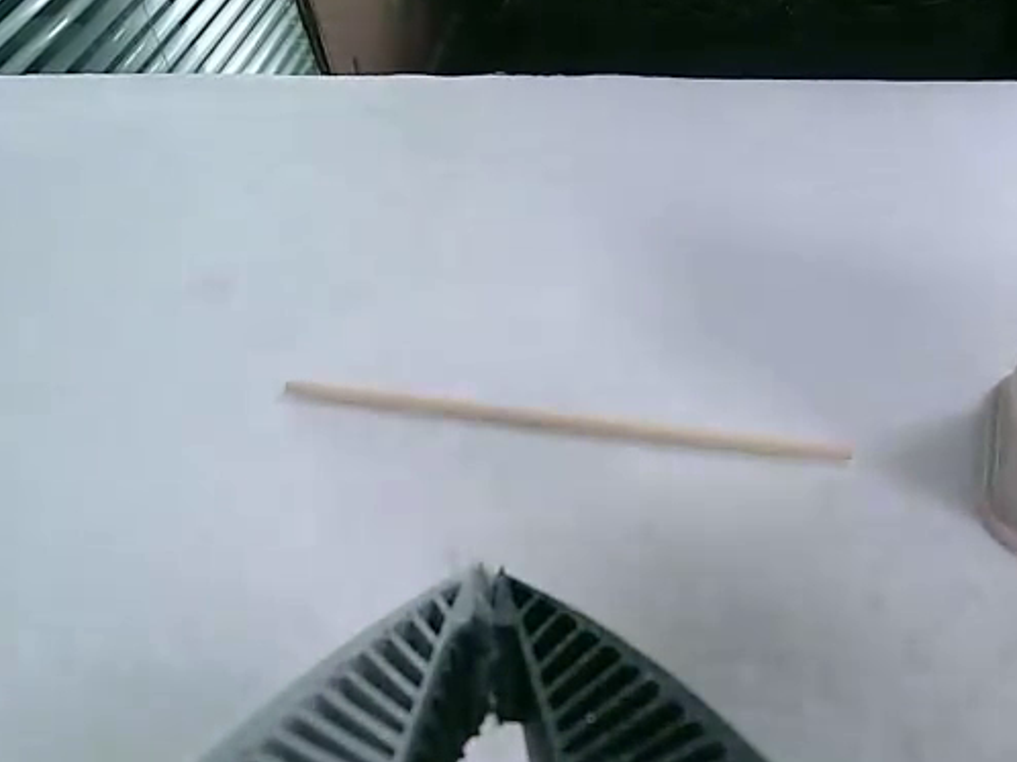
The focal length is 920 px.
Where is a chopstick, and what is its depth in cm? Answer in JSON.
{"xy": [562, 421], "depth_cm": 30.1}
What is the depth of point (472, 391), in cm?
31.4
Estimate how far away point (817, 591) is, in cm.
25.2
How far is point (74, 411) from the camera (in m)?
0.332
